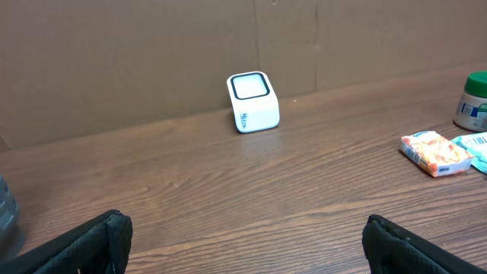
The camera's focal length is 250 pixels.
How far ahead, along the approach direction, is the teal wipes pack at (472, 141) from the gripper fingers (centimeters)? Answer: about 24.2 cm
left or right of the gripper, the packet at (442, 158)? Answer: right
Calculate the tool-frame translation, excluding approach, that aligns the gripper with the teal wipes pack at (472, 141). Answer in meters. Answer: right by 0.328 m, then down by 0.089 m
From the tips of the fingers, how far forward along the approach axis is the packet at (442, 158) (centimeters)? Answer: about 21.2 cm
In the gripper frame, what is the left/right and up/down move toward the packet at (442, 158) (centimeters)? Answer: right by 26.6 cm, then down by 9.9 cm
